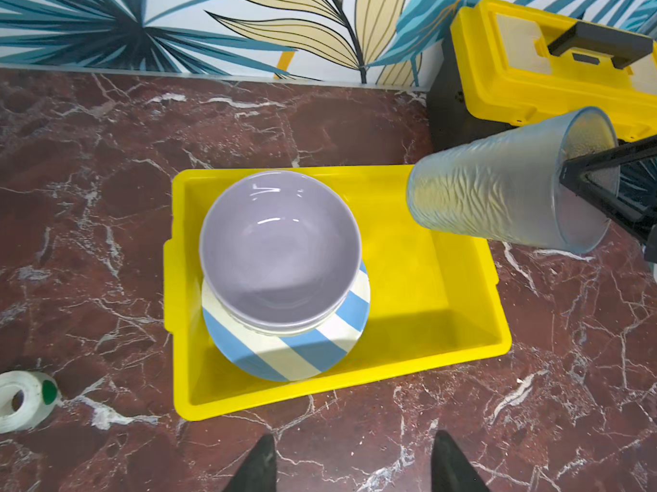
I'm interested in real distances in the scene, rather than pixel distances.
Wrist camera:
The distance from the spot at pixel (26,87) to the spot at pixel (553,377) is 86 cm.
The distance from the spot at pixel (16,273) to the spot at pixel (313,16) is 51 cm.
The distance from the spot at pixel (470,173) to the spot at pixel (100,333) is 43 cm.
Along the camera's viewing axis, the spot at pixel (16,273) is 41 cm out.
Given the spot at pixel (470,173) and the spot at pixel (553,377), the farther one from the lens is the spot at pixel (553,377).
